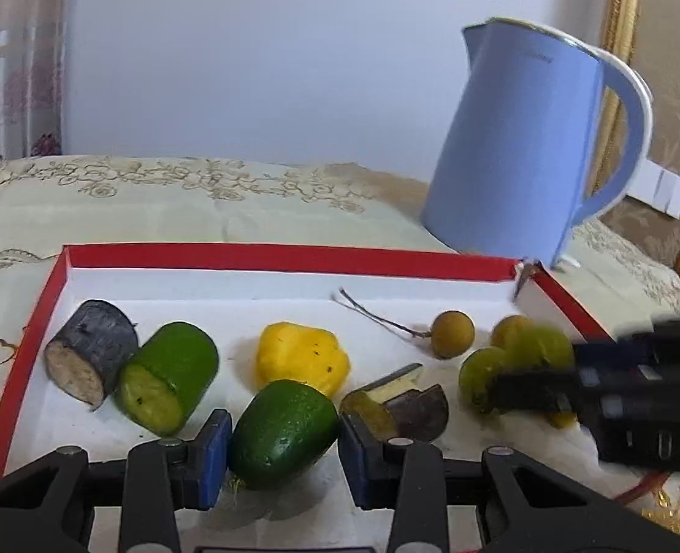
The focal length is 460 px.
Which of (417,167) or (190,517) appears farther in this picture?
(417,167)

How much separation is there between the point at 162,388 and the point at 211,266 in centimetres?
10.7

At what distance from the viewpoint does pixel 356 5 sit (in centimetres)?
86.4

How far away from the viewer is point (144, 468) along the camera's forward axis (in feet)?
0.258

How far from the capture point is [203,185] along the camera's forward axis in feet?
1.426

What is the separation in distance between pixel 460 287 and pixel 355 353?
11.0cm

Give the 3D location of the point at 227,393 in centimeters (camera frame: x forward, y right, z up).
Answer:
(19.6, -5.0, -5.2)

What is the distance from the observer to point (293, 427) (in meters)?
0.130

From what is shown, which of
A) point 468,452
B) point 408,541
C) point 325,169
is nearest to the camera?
point 408,541

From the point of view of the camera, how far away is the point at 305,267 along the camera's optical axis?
10.74 inches

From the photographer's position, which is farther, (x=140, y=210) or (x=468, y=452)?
(x=140, y=210)

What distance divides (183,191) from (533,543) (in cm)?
41.2

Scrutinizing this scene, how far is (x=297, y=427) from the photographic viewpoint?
131mm

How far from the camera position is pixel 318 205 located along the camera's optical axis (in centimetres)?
44.6

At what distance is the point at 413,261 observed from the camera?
0.978ft

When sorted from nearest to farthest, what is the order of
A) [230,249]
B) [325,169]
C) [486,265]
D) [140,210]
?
[230,249] < [486,265] < [140,210] < [325,169]

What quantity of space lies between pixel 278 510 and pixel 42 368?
11.8 cm

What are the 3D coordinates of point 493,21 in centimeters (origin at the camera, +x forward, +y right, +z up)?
(36.7, 14.9, 23.9)

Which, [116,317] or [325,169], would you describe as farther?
[325,169]

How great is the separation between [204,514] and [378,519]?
0.065 m

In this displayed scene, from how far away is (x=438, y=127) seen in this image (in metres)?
0.968

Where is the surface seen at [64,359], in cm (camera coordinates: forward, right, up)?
(15.7, -10.9, -3.2)

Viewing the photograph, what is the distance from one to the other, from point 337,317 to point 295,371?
0.271 feet
